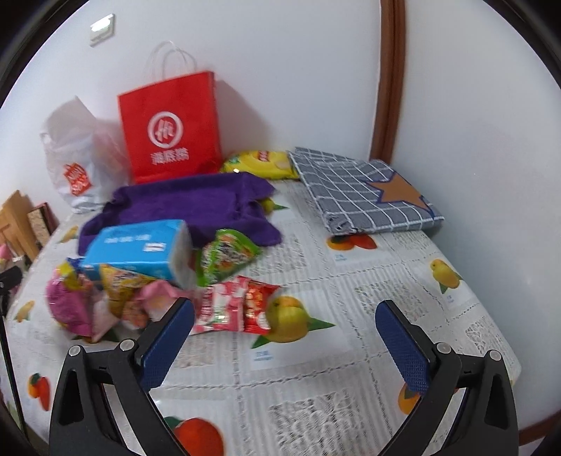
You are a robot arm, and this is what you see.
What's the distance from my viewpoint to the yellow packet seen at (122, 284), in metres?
Approximately 0.166 metres

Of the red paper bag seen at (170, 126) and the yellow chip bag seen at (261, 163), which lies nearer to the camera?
The red paper bag

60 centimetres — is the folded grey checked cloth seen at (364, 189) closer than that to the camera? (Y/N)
Y

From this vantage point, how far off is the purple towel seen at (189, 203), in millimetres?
Approximately 411 millimetres

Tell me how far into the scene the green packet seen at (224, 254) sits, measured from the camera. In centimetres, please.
Approximately 25.2 centimetres

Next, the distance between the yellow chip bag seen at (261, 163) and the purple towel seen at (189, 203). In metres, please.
Approximately 0.195 metres

